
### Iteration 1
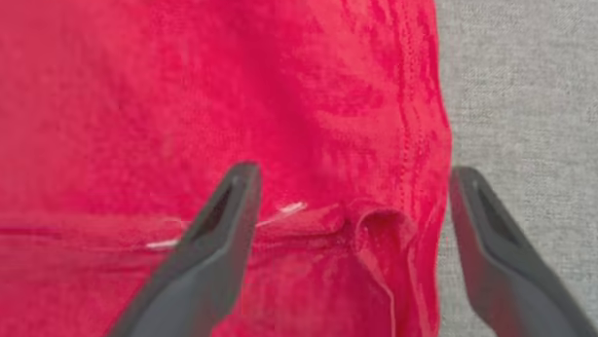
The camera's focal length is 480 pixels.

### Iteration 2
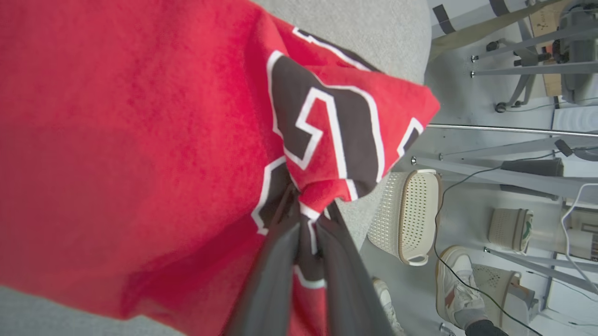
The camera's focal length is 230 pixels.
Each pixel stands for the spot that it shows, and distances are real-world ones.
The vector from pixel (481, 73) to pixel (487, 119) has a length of 304 millimetres.
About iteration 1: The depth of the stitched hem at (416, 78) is 176 millimetres.
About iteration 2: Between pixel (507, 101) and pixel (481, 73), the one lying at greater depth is pixel (507, 101).
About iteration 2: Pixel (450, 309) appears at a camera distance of 945 millimetres.
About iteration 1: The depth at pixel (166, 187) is 175 millimetres.
